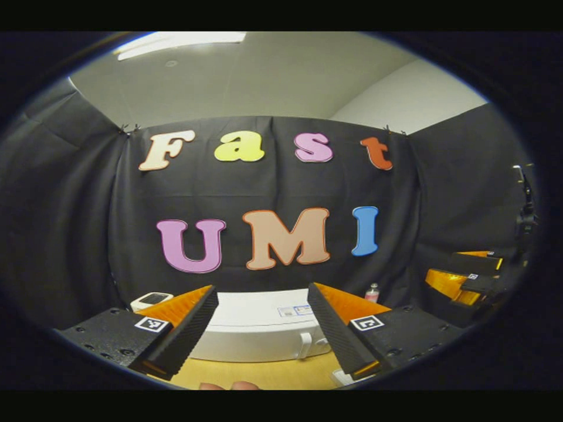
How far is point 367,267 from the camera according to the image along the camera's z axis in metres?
0.720

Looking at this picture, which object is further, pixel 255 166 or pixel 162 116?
pixel 162 116

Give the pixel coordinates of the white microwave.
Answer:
(251,331)

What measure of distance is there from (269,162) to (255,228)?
31.4 cm

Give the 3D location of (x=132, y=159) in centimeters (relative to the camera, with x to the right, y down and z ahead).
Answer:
(-69.7, -29.0, 64.5)

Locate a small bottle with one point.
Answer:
(372, 292)

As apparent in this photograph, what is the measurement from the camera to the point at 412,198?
2.306 feet

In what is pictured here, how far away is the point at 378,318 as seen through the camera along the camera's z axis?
0.066m

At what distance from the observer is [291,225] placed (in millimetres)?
737

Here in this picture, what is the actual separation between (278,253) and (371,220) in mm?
431

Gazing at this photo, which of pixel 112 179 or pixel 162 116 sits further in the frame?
pixel 162 116

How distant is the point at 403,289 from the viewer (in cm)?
69.1

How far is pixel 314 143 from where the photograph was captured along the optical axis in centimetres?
79.8

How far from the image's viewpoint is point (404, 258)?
2.370 feet

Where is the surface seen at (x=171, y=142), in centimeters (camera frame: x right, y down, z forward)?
(-48.9, -36.3, 69.0)

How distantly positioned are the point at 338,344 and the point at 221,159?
0.779m

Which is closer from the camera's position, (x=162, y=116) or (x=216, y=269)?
(x=216, y=269)

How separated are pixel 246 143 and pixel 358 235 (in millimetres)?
657

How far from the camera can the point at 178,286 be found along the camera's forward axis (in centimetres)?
63.2
